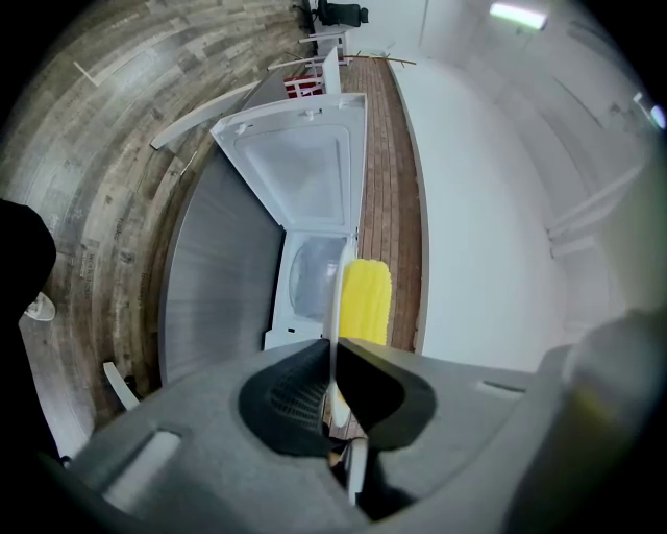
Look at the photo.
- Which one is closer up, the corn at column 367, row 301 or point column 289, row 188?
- The corn at column 367, row 301
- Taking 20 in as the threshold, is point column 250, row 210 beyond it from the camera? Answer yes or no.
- No
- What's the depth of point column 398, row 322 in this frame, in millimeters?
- About 863 mm
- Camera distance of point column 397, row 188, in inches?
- About 39.6 in
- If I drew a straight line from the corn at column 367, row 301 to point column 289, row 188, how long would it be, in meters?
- About 0.286 m
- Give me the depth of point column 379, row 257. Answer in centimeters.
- About 94.0 cm
